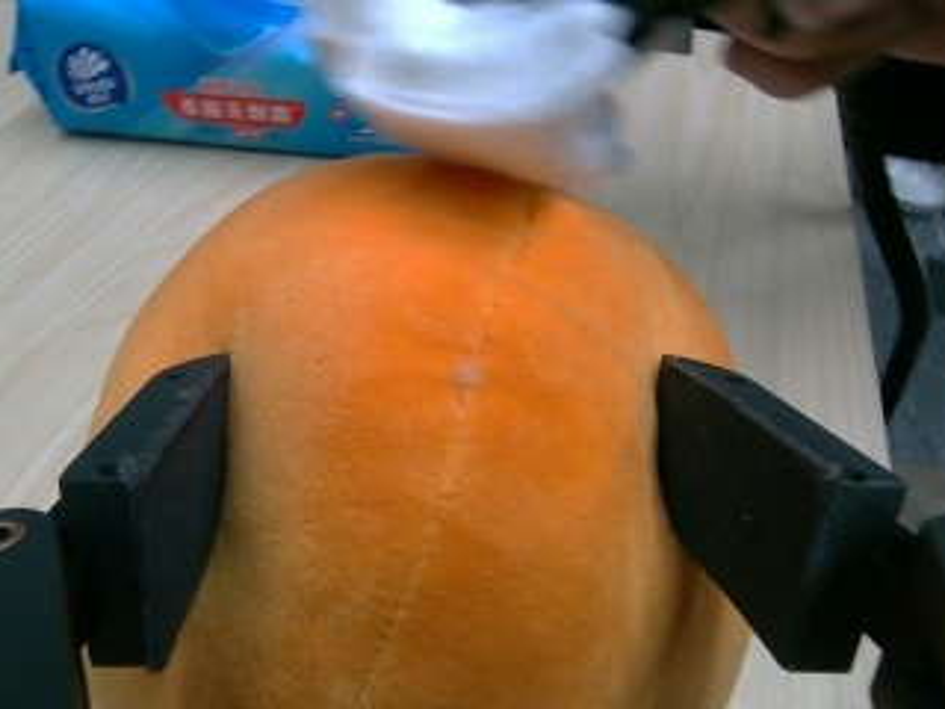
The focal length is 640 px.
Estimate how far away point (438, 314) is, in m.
0.083
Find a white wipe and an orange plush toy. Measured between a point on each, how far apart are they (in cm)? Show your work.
White wipe: pixel (485, 78), depth ≈ 9.2 cm
Orange plush toy: pixel (444, 317), depth ≈ 8.3 cm
Gap in the image plane ≈ 3.6 cm
Depth gap = 9.2 - 8.3 = 0.9 cm
Straight-line distance = √(gap in the image plane² + depth gap²) = √(3.6² + 0.9²) = 3.7 cm
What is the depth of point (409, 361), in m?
0.081
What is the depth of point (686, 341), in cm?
9.3
